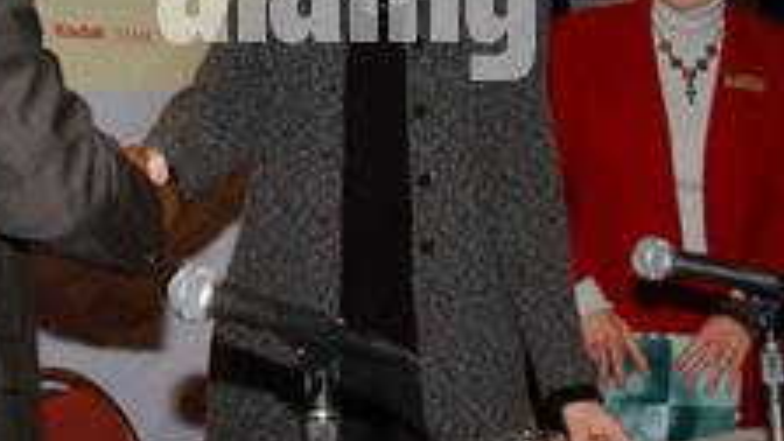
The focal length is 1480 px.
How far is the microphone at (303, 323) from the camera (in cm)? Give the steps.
Edge pixels: (167, 286), (417, 359)
True size across the view ≈ 21.5 cm
Size in the image = sqrt((417 - 167)^2 + (359 - 286)^2) = 260 px
Distance from the camera = focal length * true size / size in the image = 1480 * 21.5 / 260 = 122.4 cm
